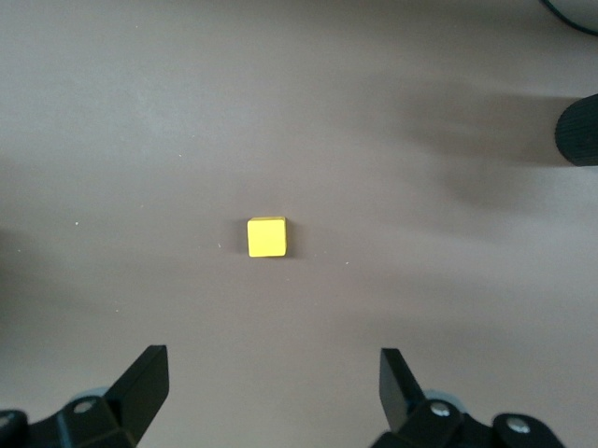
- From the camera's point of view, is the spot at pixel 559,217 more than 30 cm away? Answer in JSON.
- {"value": true}
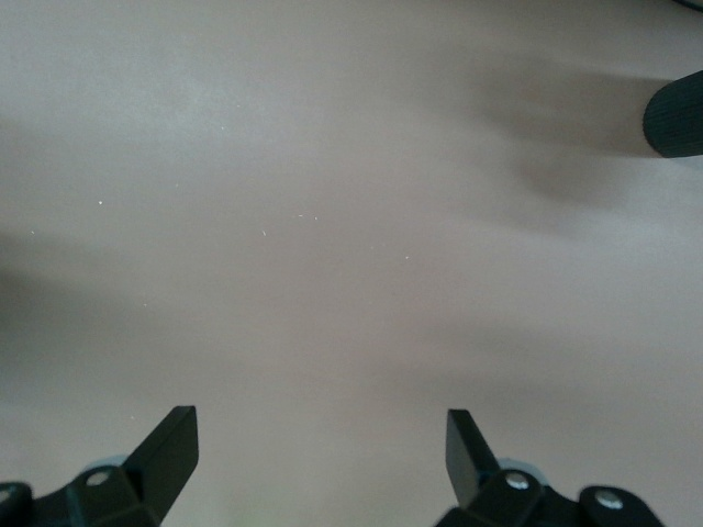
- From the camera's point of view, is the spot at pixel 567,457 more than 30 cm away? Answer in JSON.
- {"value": true}
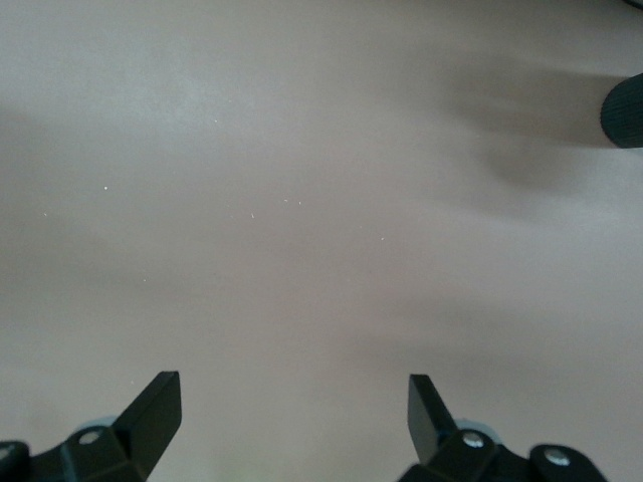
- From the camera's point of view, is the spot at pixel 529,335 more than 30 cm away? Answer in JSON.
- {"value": true}
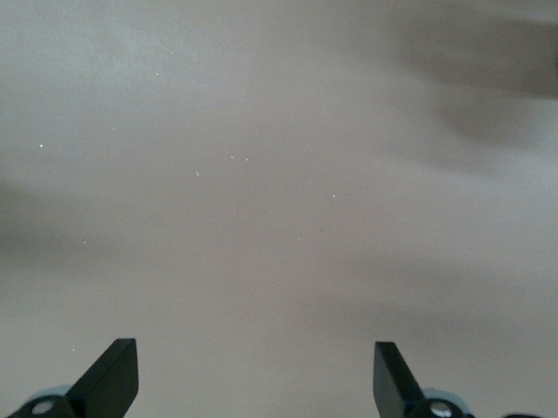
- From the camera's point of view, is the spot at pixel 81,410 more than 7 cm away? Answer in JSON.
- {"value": true}
